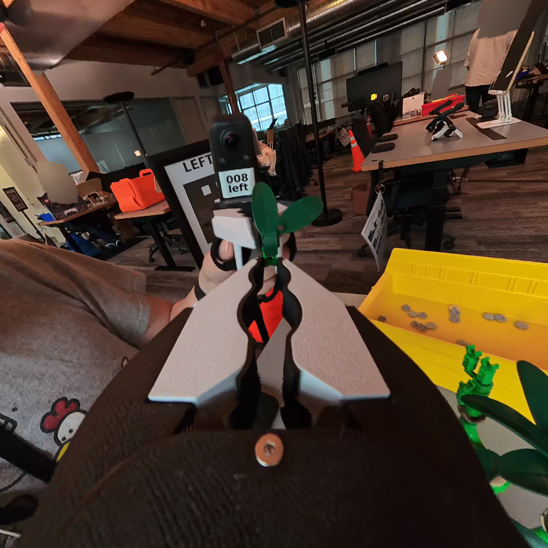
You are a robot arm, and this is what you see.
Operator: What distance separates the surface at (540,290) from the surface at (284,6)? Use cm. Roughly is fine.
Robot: 287 cm
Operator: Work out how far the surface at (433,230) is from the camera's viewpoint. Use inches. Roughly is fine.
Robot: 56 in
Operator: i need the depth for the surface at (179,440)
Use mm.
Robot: 51 mm
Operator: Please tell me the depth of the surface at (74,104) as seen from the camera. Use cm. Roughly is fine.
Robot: 447 cm
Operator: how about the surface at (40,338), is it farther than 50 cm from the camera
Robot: nope
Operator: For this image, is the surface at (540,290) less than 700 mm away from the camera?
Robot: yep
